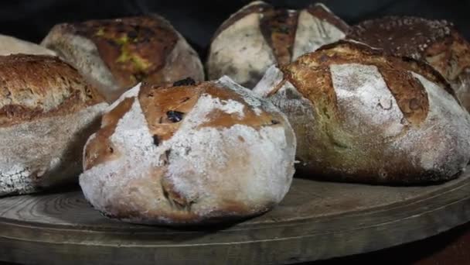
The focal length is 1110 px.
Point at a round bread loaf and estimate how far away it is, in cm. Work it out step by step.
Position in the image: (188, 155)
Endpoints: (84, 164), (294, 146)
Size in the image = √((294 − 84)² + (164 − 146)²) = 211 px
True size ≈ 19.0 cm
Distance from the camera = focal length × true size ÷ size in the image = 1110 × 19.0 ÷ 211 = 100.0 cm
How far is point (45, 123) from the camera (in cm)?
111.5
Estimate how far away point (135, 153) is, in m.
1.002
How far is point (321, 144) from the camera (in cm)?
114.6
